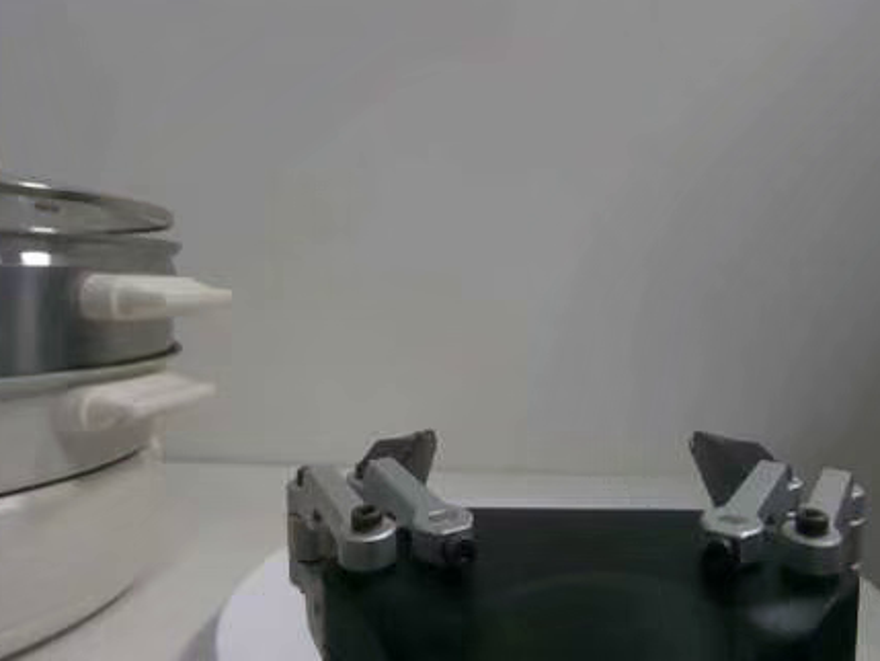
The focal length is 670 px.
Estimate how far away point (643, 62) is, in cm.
72.1
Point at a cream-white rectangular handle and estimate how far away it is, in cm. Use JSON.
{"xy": [120, 298], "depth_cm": 35.4}
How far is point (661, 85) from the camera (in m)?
0.724
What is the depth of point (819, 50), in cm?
73.5
